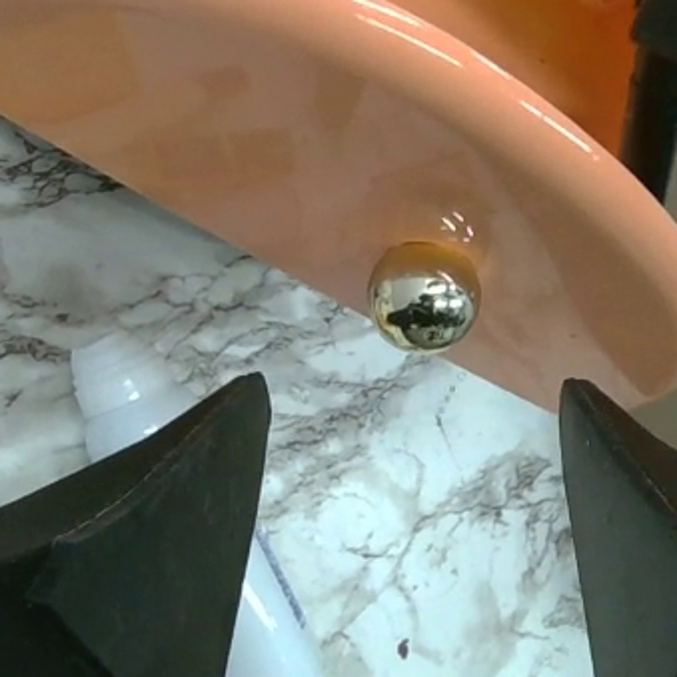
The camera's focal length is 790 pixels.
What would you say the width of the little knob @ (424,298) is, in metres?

approximately 0.022 metres

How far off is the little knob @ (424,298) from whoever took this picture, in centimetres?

approximately 15.2 centimetres

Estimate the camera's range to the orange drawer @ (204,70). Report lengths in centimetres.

approximately 11.8 centimetres

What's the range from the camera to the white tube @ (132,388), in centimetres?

approximately 28.2 centimetres

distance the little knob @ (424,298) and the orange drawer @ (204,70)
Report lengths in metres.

approximately 0.058 metres

